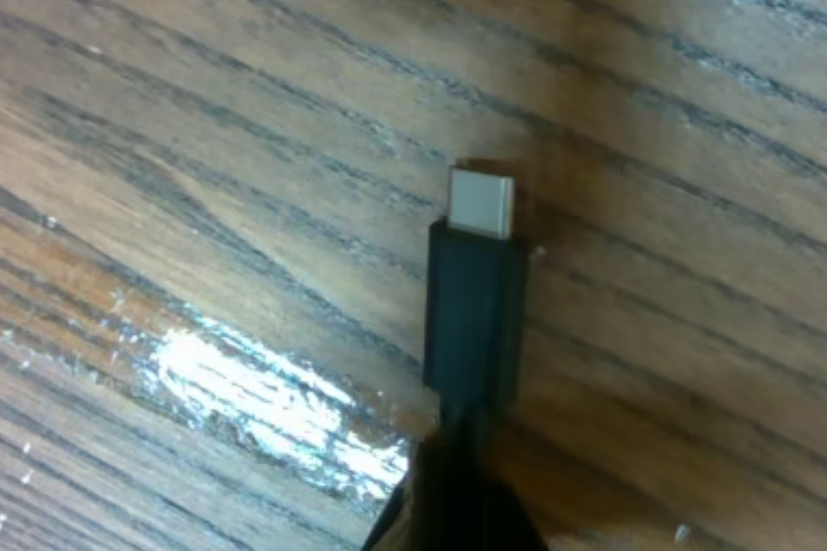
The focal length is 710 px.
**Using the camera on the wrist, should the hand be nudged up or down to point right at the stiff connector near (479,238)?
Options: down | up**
up

